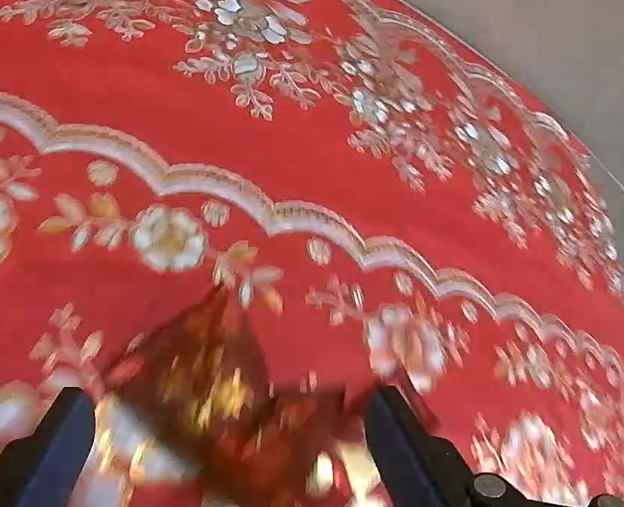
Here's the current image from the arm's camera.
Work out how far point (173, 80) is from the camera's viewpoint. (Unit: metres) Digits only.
0.211
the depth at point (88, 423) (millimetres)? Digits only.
96
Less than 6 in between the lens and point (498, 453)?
no
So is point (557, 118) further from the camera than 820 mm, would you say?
no
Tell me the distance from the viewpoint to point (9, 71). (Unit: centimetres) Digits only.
16.5
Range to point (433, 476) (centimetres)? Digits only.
7.9
